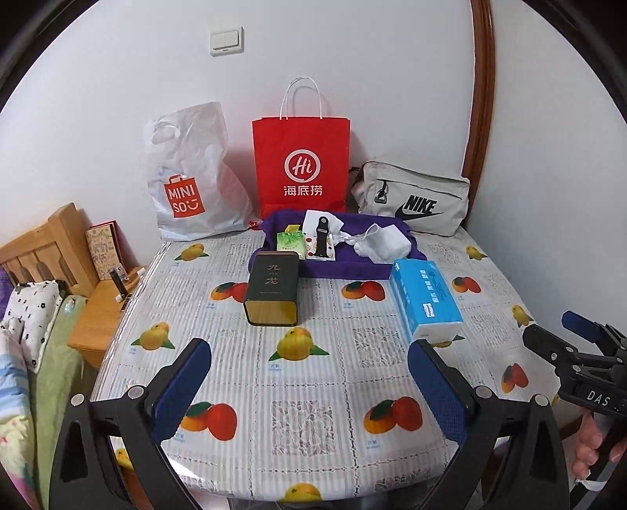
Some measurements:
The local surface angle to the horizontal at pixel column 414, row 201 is 65 degrees.
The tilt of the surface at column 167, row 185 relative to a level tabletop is 86 degrees.
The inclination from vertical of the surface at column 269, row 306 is 3 degrees.
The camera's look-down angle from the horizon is 36 degrees.
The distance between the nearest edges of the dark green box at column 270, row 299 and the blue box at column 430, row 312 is 170 mm.
